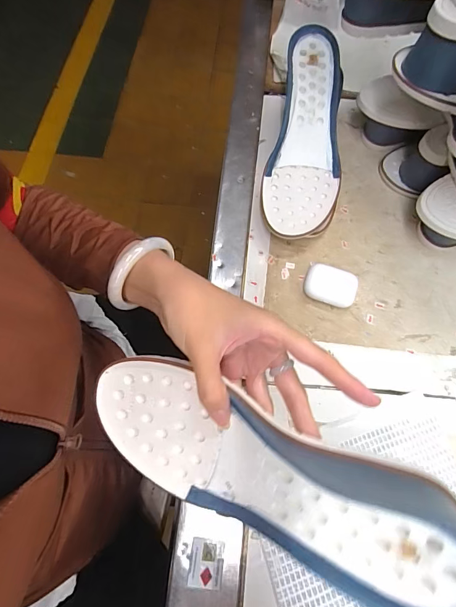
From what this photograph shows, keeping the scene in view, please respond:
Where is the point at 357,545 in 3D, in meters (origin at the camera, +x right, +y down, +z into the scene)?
(0.075, 0.137, 0.211)

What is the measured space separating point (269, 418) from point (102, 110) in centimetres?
172.1

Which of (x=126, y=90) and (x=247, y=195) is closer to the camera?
(x=247, y=195)

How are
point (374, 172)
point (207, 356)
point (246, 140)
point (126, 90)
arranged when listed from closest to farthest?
1. point (207, 356)
2. point (374, 172)
3. point (246, 140)
4. point (126, 90)

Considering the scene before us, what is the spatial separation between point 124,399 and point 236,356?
0.309 feet

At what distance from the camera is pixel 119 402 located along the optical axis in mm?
291

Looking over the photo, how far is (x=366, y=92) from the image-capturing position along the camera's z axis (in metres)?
0.405

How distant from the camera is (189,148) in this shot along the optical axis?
4.736 ft

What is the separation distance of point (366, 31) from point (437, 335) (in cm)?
35.6

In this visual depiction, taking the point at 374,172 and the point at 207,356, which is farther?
the point at 374,172

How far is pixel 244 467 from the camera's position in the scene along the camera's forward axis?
0.845ft

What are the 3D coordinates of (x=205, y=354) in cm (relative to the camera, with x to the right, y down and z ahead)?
(-1.5, 3.3, 24.4)

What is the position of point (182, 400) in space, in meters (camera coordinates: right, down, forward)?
(-0.033, 0.072, 0.277)

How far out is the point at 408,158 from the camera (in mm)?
432

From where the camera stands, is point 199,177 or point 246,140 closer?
point 246,140

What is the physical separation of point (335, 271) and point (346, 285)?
0.066ft

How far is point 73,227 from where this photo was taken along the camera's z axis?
329 millimetres

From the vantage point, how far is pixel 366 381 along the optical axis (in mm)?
377

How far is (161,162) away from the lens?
1.464m

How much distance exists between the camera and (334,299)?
0.389 meters

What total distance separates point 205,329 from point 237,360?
0.165 ft

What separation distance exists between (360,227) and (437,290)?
0.392 feet

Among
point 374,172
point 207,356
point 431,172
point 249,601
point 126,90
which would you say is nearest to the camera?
point 207,356
